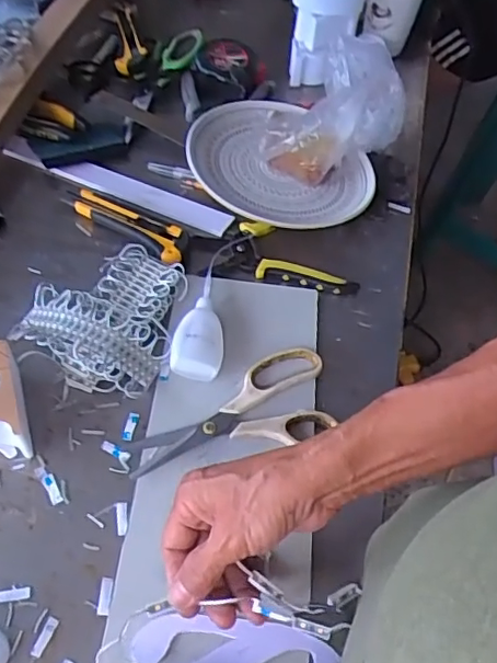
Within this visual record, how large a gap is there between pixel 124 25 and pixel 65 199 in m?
0.318

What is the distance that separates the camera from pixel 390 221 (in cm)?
68.5

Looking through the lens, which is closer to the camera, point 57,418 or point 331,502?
point 331,502

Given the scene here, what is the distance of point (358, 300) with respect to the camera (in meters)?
0.612

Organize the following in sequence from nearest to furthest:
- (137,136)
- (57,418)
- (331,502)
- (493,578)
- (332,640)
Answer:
(493,578), (331,502), (332,640), (57,418), (137,136)

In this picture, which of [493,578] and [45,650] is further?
[45,650]

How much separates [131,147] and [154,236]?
0.171 m

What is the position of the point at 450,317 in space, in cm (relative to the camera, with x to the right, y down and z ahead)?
(51.6, -3.6, 156.4)

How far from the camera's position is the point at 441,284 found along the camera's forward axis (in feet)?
5.176

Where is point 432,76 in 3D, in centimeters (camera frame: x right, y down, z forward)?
(35.7, -49.3, 119.6)

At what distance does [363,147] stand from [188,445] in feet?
1.339

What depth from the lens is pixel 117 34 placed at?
816 mm

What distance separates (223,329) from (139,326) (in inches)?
2.96

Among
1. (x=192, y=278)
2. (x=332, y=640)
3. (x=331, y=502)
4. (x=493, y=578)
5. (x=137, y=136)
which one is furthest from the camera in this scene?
(x=137, y=136)

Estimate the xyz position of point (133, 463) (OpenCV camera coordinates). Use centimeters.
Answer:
(-9.2, 10.5, 48.8)

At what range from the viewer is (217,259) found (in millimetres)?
630

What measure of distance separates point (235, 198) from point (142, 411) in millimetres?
255

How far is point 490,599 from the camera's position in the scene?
0.223 m

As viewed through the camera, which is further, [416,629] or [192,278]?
[192,278]

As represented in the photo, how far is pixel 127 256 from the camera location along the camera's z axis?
587 mm

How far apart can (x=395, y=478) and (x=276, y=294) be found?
10.63 inches

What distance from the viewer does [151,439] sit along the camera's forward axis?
49.2 cm

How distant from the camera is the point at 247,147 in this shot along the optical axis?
2.296ft
